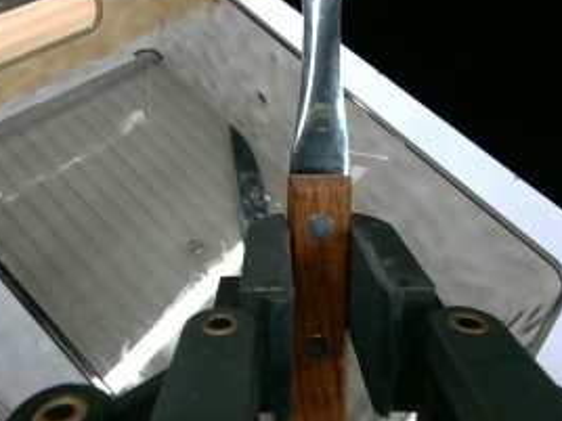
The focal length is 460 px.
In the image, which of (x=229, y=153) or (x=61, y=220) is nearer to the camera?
(x=61, y=220)

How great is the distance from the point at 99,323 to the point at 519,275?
0.185m

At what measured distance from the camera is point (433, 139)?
1.035ft

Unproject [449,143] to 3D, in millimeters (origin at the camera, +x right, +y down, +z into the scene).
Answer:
(117, -46, 316)

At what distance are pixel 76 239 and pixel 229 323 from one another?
179 mm

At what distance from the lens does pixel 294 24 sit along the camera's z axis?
0.349m

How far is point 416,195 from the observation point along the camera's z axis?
21.1 centimetres

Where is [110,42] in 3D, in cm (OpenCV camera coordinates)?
(-10.1, -9.9, 27.0)

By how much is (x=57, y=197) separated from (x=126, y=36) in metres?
0.110

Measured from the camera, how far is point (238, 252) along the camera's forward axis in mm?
237

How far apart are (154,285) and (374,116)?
130 millimetres

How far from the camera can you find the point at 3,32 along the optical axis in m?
0.217

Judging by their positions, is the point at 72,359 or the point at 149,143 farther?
the point at 149,143

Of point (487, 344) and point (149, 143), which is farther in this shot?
point (149, 143)

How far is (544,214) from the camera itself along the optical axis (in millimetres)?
297

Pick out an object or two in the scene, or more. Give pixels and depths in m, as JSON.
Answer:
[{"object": "fork", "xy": [317, 229], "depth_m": 0.090}, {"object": "knife", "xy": [250, 187], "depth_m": 0.255}]

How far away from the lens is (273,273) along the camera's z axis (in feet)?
0.252

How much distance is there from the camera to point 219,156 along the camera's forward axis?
0.266m
